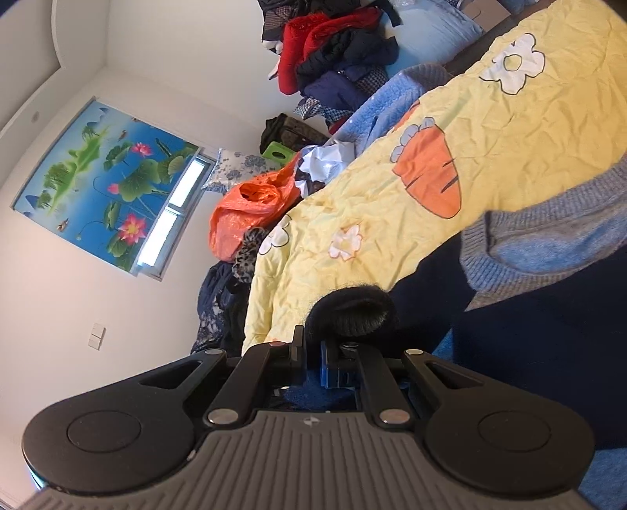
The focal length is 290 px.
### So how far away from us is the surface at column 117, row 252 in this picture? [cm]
Approx. 182.1 cm.

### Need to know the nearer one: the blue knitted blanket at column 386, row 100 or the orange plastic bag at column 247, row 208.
The blue knitted blanket.

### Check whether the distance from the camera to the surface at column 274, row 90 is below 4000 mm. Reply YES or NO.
YES.

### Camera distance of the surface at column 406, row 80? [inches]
Approx. 19.5 in.

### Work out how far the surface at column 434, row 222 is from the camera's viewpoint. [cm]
Approx. 29.2 cm.

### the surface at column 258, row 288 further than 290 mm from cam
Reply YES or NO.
YES.

